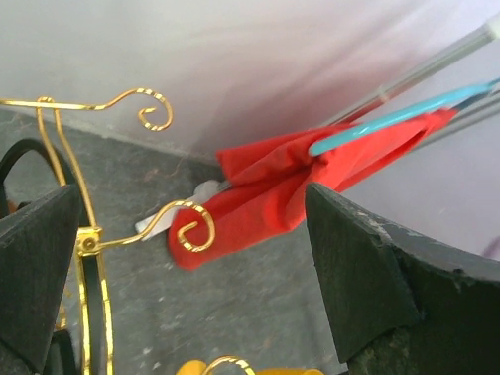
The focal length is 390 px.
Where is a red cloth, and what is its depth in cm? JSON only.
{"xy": [268, 172], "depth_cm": 48.2}
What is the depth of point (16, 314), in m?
0.096
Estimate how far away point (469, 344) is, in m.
0.061
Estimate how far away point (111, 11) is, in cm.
44.7
